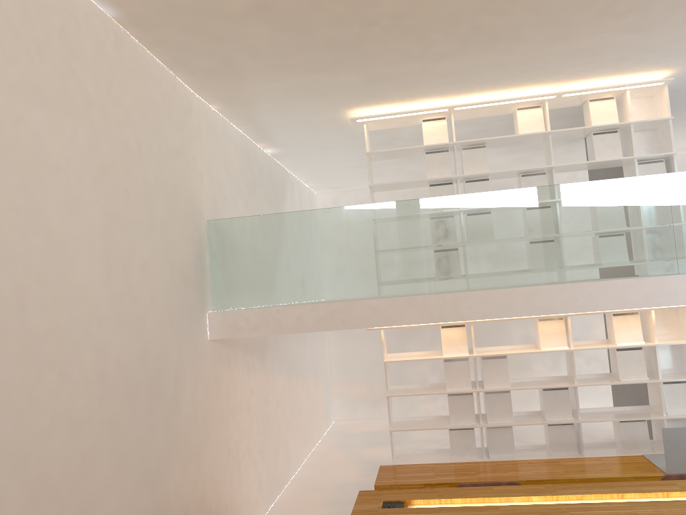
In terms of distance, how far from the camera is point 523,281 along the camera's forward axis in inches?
181

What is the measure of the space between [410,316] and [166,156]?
7.16 ft

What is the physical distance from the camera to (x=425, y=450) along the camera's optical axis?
6.01 metres

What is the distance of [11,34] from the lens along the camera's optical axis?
2759 millimetres

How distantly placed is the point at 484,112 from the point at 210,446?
405cm

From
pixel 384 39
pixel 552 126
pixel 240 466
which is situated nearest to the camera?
pixel 384 39

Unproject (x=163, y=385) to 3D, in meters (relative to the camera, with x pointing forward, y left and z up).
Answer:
(3.97, 1.20, -0.86)

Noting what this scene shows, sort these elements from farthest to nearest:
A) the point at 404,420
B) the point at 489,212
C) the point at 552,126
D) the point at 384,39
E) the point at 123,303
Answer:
the point at 552,126
the point at 404,420
the point at 489,212
the point at 384,39
the point at 123,303

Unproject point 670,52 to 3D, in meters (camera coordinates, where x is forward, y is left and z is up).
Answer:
(4.95, -2.73, 1.70)

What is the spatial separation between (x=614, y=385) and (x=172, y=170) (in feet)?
19.7

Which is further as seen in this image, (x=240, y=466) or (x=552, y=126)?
(x=552, y=126)

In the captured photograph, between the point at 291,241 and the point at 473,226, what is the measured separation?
1.47m

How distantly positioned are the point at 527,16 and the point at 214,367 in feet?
11.7

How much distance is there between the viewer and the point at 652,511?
223cm

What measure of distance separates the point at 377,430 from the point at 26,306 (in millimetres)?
7108

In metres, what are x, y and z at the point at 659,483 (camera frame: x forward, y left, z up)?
(2.52, -1.34, -0.96)

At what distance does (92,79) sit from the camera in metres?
3.43

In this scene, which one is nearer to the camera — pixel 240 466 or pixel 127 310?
pixel 127 310

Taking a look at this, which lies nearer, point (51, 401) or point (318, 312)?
point (51, 401)

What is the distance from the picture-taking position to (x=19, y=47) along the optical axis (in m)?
2.81

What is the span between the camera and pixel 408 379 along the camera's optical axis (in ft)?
32.3

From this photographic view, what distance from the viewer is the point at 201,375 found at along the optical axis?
4620 millimetres

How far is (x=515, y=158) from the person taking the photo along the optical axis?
8698 mm
